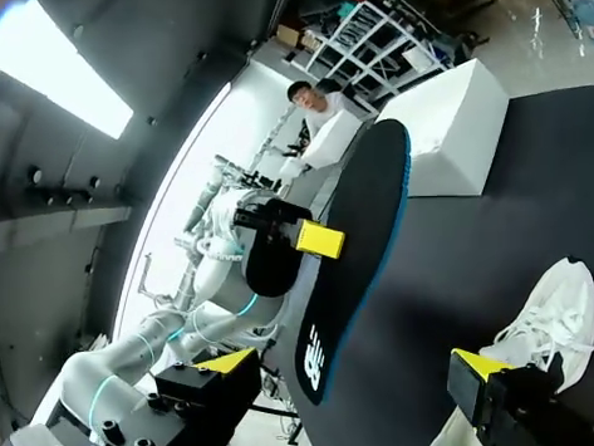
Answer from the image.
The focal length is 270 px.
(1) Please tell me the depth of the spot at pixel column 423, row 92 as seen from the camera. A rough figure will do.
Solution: About 0.6m
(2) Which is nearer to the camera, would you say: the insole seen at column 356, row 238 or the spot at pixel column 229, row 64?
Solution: The insole seen at column 356, row 238
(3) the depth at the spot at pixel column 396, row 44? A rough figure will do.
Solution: About 2.8m
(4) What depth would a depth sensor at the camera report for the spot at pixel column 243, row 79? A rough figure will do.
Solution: About 4.5m
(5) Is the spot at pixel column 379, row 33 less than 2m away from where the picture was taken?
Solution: No
